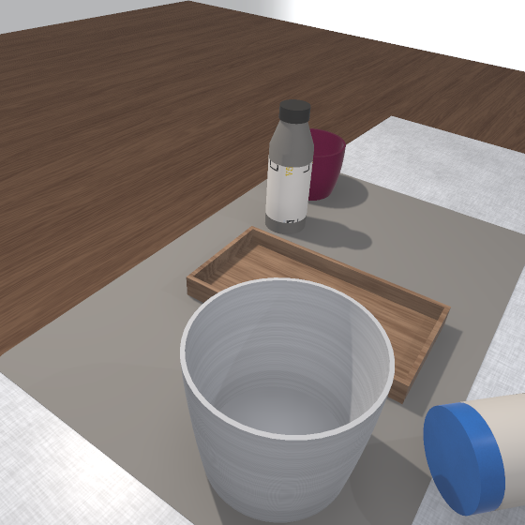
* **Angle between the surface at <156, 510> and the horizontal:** 0 deg
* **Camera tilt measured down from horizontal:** 38 deg
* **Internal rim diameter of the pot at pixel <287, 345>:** 11 cm
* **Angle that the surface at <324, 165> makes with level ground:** 88 deg
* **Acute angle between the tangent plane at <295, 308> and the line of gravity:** 3 deg
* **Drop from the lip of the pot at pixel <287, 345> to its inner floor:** 10 cm
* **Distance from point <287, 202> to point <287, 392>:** 22 cm
